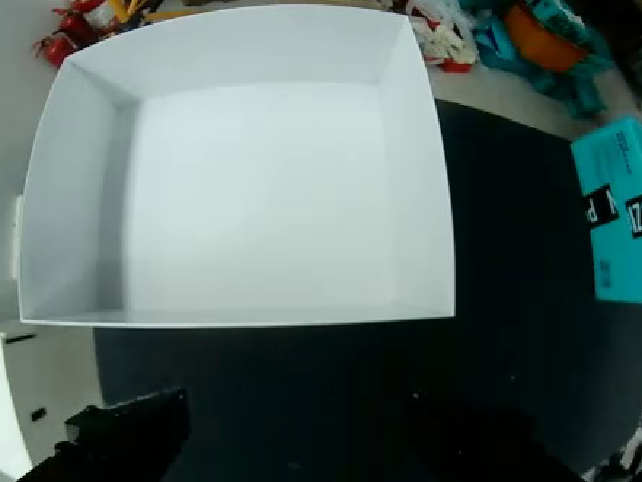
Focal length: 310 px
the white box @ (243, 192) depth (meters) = 0.344
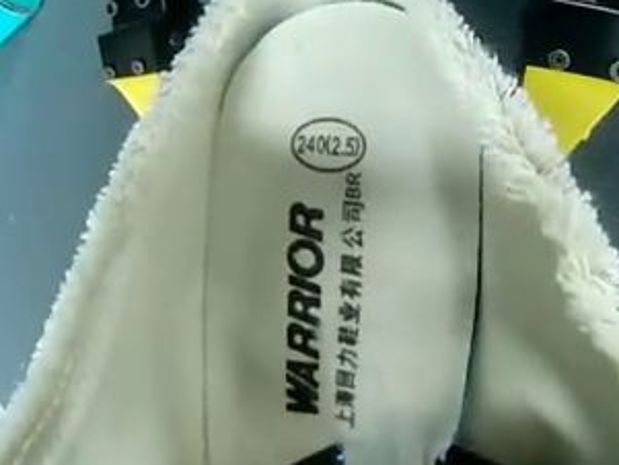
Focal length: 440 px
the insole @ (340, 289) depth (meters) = 0.094
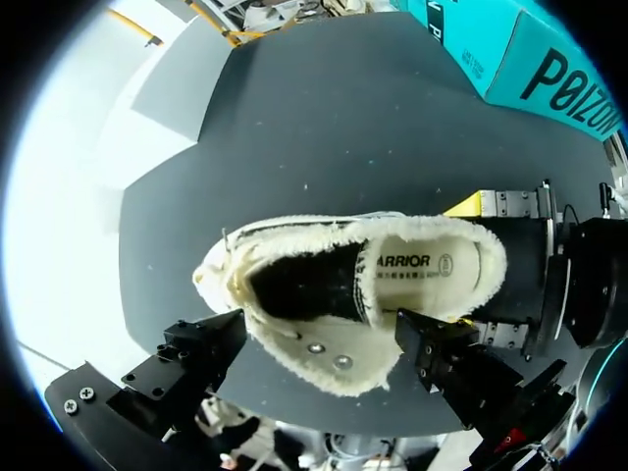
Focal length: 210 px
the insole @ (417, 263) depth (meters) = 0.145
